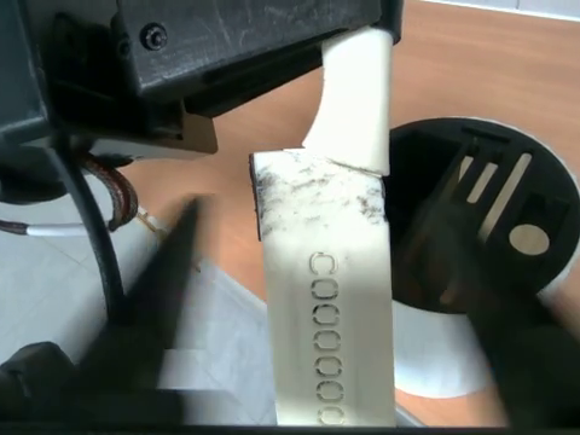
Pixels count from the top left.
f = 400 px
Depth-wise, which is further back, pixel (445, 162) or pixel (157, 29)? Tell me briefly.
It's pixel (445, 162).
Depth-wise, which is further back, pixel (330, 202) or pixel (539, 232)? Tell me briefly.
It's pixel (539, 232).
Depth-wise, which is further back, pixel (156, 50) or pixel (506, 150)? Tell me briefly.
It's pixel (506, 150).
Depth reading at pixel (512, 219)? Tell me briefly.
Pixel (512, 219) sits about 22.3 centimetres away.
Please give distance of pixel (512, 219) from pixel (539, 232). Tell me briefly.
They're about 1.5 centimetres apart.
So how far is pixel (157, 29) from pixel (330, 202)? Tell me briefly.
Straight line: 7.2 centimetres.
